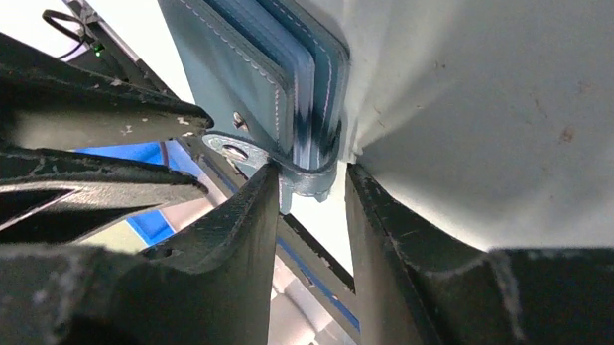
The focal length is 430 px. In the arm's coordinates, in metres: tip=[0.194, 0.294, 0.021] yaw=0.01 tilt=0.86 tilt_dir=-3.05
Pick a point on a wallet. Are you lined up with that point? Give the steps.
Wallet: pixel (265, 59)
Spot straight below the gripper: (312, 169)
Offset right in the image ≈ -0.011 m
Offset up in the image ≈ 0.051 m
Image right, in the arm's axes = (cos(yaw), sin(yaw)) = (cos(0.01), sin(0.01)) = (1.000, 0.010)
Image up, in the arm's axes = (-sin(yaw), cos(yaw)) = (-0.010, 1.000)
Move = offset right · image right + offset up · image up = -0.011 · (1.000, 0.010) + 0.051 · (-0.010, 1.000) = (-0.012, 0.051) m
New position = tip + move = (0.194, 0.294) + (-0.012, 0.051) = (0.182, 0.345) m
Distance to move = √((-0.012)² + 0.051²) = 0.052 m
Lined up (within 0.02 m)? 0.052 ≥ 0.02, so no
